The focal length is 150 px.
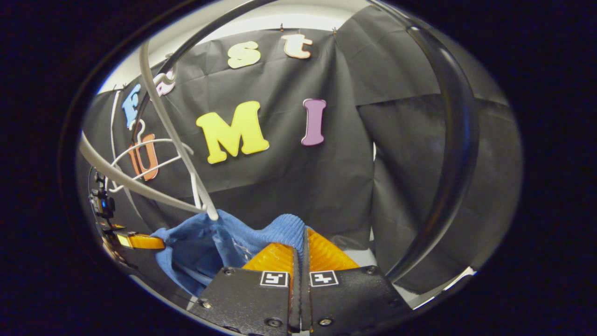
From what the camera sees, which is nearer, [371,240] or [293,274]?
[293,274]

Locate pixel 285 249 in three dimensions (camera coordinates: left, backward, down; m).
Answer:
(0.011, -0.101, 0.069)

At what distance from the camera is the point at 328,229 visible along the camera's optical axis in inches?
39.38

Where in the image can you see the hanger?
(163,140)

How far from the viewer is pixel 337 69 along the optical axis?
2.238ft

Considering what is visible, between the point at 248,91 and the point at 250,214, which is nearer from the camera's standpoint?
the point at 248,91

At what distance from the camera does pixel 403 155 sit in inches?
22.06

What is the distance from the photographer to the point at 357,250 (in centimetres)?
99.2

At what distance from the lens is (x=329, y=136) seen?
0.797 metres

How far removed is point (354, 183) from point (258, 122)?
0.688m

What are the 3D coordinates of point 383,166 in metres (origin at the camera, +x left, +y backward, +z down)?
(-0.488, -0.773, -0.032)

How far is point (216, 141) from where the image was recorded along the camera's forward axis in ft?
2.245

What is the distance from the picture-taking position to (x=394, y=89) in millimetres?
459

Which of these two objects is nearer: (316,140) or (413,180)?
(413,180)

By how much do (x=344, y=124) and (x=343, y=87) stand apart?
267 millimetres

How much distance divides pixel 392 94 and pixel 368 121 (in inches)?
9.86

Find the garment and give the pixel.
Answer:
(210,247)

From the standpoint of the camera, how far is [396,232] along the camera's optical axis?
0.651 meters

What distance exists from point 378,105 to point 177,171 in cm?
112.6
